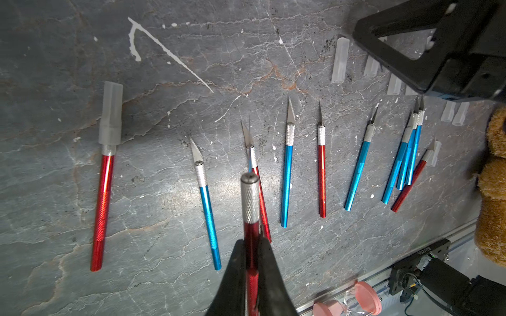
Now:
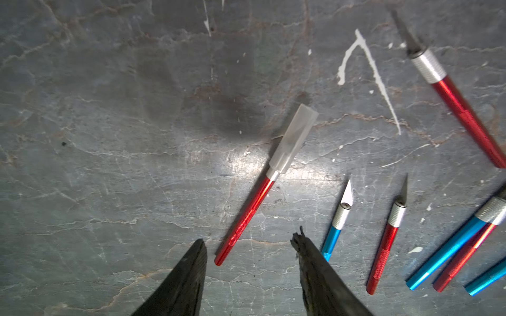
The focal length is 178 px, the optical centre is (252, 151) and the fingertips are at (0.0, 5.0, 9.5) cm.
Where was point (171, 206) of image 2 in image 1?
[7, 221]
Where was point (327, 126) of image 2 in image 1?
[145, 97]
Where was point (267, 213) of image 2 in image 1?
[130, 194]
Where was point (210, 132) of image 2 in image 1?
[23, 127]
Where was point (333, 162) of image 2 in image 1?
[169, 127]
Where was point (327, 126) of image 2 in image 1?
[146, 97]
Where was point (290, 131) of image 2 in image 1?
[104, 106]
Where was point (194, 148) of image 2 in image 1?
[11, 147]
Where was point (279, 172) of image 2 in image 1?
[109, 145]
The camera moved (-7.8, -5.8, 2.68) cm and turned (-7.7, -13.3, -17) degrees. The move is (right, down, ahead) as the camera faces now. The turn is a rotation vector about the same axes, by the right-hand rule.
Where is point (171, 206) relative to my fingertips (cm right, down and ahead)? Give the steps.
Same point in image 1: (7, 221)
Lens distortion: small
Corrected for the turn = (7, 221) rotated by (7.7, 13.3, 17) degrees = (97, 132)
Parallax in x = 97 - 171 = -74 px
Pixels from centre = 97 - 252 = -155 px
Depth = (focal length * move right - pixels from centre * move ahead) / parallax = (178 * (-7.8) - (-155) * 2.68) / (-74) = (-1388.4 - (-415.4)) / (-74) = -973 / (-74) = 13.1 cm
Right of the camera ~ -6.1 cm
Down from the camera ~ 3.8 cm
From the fingertips = (right, down, depth) - fingertips = (-6.1, 3.8, 13.1) - (0.0, 5.0, 9.5) = (-6.1, -1.2, 3.6) cm
Between the fingers? no
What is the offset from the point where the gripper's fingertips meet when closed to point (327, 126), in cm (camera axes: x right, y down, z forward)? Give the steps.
Same point in image 1: (145, 97)
Lens distortion: small
Corrected for the turn = (145, 97) rotated by (7.7, 13.3, 17) degrees = (213, 54)
Parallax in x = 213 - 327 = -114 px
Pixels from centre = 213 - 252 = -39 px
Depth = (focal length * move right - pixels from centre * move ahead) / parallax = (178 * (-7.8) - (-39) * 2.68) / (-114) = (-1388.4 - (-104.52)) / (-114) = -1283.88 / (-114) = 11.3 cm
Right of the camera = (x - centre x) * depth / focal length = (327 - 252) * 11.3 / 178 = 4.8 cm
Down from the camera = (y - centre y) * depth / focal length = (126 - 151) * 11.3 / 178 = -1.6 cm
From the fingertips = (right, down, depth) - fingertips = (4.8, -1.6, 11.3) - (0.0, 5.0, 9.5) = (4.8, -6.6, 1.8) cm
Between the fingers? no
